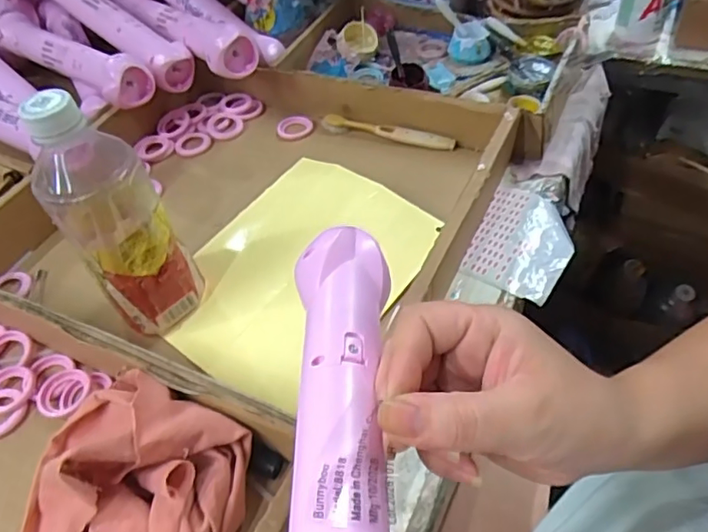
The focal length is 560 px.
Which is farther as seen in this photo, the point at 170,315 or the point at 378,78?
the point at 378,78

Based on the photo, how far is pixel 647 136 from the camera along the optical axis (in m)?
0.88

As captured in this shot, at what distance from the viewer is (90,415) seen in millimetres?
364

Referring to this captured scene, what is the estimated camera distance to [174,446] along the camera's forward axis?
0.31m

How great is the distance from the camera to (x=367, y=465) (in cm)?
20.7

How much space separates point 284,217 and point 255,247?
0.123ft

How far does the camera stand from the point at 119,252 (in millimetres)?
363

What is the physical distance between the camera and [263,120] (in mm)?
608

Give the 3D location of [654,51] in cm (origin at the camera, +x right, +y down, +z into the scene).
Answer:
(33.1, -23.6, 61.6)

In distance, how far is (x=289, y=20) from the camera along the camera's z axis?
0.62 metres

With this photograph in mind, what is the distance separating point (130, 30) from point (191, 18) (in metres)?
0.07

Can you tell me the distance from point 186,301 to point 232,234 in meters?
0.08

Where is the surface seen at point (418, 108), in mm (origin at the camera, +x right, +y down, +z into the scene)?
(61, -149, 531)

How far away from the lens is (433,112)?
527mm

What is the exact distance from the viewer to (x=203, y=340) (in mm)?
421

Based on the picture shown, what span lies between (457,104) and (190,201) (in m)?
0.27

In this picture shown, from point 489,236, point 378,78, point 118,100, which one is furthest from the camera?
point 378,78

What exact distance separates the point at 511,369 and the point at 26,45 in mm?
645

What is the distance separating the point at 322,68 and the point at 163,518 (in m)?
0.49

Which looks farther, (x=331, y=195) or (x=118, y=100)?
(x=118, y=100)

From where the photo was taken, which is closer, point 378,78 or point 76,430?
point 76,430

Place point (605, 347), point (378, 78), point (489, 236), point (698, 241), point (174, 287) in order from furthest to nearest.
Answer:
point (605, 347) > point (698, 241) > point (378, 78) > point (489, 236) > point (174, 287)

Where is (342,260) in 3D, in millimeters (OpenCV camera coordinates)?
(-6, -3, 285)
